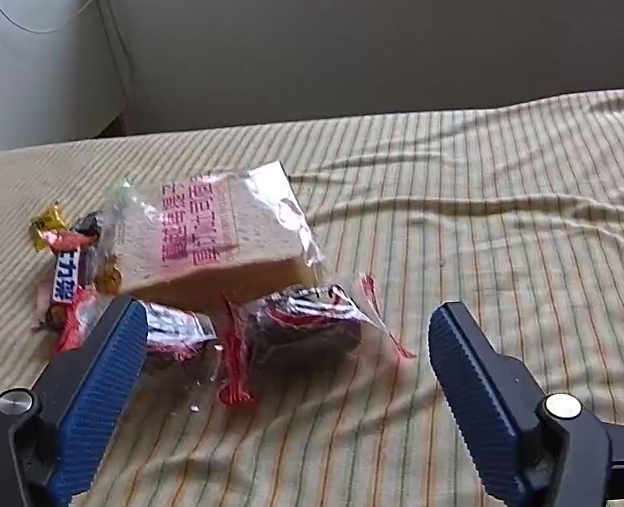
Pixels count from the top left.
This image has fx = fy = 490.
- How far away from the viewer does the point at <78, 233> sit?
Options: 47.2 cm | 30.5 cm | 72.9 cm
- 30.5 cm
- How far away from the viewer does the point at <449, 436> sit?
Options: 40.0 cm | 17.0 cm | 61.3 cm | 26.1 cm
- 17.0 cm
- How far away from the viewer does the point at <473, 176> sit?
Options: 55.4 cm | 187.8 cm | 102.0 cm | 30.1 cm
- 30.1 cm
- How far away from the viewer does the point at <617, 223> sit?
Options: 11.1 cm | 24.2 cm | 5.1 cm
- 24.2 cm
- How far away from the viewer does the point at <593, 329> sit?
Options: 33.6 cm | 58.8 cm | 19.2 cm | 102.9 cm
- 19.2 cm
